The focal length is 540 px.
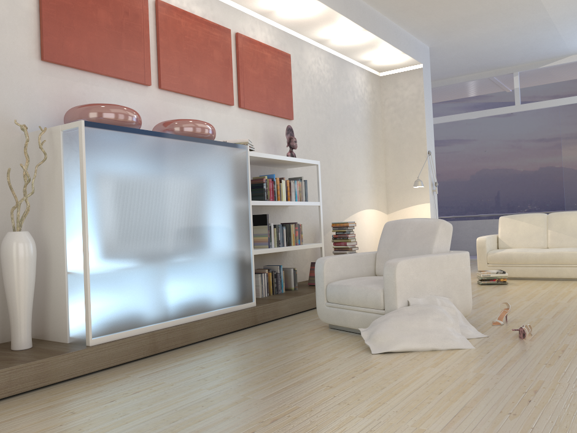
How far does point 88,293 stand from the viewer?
11.0 ft

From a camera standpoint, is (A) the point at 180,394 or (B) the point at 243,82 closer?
(A) the point at 180,394

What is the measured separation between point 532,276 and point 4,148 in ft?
20.3

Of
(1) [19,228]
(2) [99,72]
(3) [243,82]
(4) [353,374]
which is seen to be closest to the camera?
(4) [353,374]

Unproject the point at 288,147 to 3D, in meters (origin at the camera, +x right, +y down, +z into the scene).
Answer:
(0.00, -0.83, 6.48)

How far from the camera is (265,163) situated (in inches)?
228

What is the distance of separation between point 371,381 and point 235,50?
3980 millimetres

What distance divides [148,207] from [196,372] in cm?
120

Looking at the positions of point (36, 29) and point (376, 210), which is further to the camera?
point (376, 210)

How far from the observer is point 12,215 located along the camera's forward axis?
338 centimetres

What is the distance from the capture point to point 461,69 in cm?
1010

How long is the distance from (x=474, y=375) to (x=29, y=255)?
2.68 meters

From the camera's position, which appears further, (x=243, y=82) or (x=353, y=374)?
(x=243, y=82)

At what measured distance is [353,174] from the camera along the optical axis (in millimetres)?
7843

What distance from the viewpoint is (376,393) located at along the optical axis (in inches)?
106

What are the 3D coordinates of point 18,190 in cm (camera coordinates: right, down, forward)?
(-185, -18, 370)

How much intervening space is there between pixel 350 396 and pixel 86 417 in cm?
125

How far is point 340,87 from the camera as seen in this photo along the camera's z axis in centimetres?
764

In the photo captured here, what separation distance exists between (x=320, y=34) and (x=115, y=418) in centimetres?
554

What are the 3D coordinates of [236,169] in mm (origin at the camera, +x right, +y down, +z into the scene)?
(-442, -393, 4575)

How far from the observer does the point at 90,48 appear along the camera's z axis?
13.7 feet

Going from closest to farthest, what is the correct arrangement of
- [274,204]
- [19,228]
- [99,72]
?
[19,228] → [99,72] → [274,204]

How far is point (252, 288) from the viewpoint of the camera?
4.69m
